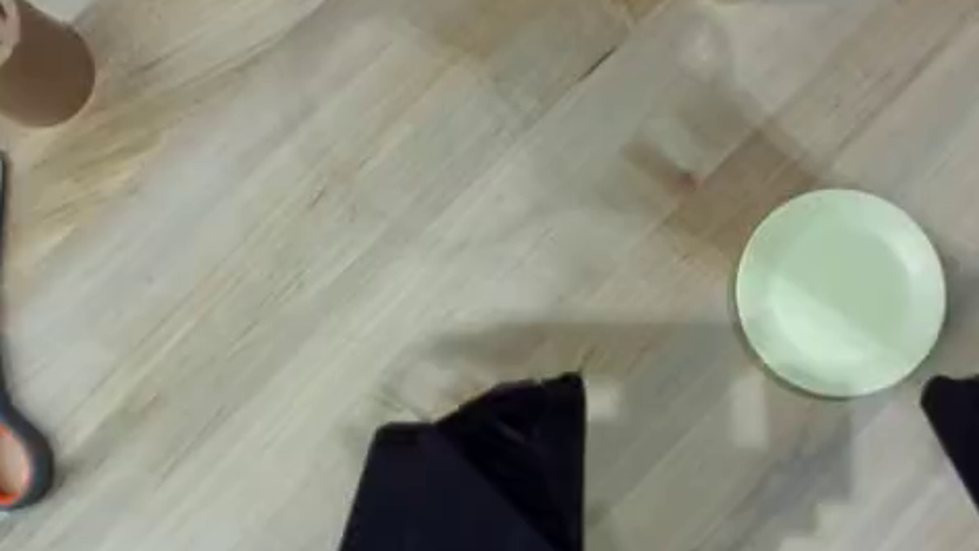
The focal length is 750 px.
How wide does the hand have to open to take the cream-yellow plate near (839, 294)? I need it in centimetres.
11.7 cm wide.
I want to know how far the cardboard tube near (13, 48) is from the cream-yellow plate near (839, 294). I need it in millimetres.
roughly 440 mm
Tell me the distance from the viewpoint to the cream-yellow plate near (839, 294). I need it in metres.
0.415 m, roughly.
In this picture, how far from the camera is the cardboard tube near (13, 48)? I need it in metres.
Looks like 0.369 m.
